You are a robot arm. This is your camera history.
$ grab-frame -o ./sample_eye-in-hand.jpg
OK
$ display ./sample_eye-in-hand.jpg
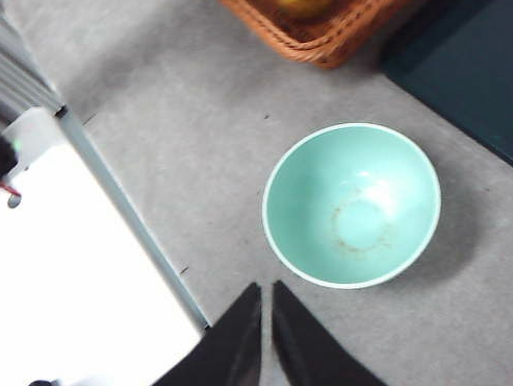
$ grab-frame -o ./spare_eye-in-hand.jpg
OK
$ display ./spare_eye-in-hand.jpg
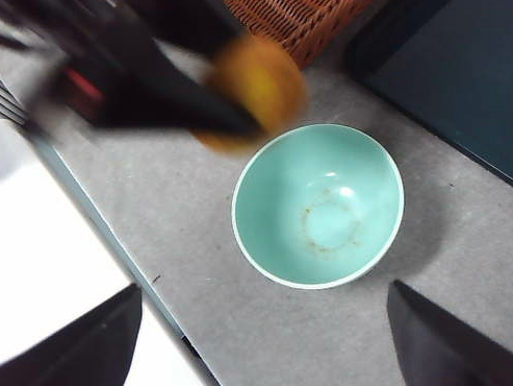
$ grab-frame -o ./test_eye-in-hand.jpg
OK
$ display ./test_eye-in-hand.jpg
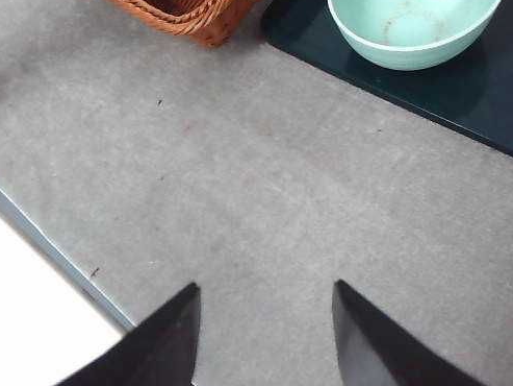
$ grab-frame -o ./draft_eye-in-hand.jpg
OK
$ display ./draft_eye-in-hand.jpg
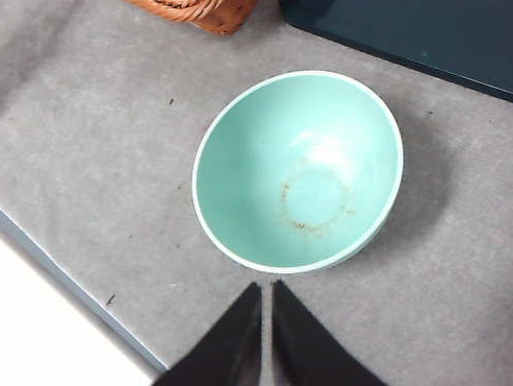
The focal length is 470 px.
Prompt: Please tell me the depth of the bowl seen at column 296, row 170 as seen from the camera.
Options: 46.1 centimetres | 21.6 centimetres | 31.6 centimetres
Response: 31.6 centimetres

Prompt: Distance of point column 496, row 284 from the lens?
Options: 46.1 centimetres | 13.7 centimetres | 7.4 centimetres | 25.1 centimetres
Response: 25.1 centimetres

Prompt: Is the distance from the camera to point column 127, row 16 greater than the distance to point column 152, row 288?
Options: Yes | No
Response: Yes

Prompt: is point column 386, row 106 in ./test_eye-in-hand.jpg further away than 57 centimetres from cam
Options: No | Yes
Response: No

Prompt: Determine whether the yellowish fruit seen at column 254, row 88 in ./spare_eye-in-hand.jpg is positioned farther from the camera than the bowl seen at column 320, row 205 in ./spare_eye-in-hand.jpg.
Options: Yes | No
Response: No

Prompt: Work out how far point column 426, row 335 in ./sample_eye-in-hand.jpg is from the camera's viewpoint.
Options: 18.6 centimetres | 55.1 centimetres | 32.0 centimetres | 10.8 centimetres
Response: 32.0 centimetres

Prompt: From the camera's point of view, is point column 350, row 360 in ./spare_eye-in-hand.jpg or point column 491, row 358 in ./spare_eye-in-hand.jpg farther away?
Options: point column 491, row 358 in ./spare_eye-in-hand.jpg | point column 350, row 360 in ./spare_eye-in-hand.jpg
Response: point column 350, row 360 in ./spare_eye-in-hand.jpg

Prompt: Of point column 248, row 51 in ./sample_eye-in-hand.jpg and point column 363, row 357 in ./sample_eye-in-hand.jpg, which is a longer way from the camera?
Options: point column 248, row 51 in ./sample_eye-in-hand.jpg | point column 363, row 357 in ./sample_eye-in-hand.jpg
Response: point column 248, row 51 in ./sample_eye-in-hand.jpg

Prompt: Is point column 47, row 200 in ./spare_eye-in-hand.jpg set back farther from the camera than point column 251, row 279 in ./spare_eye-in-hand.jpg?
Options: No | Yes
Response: Yes

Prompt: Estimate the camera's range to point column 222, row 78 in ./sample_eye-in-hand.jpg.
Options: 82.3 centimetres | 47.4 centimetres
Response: 47.4 centimetres

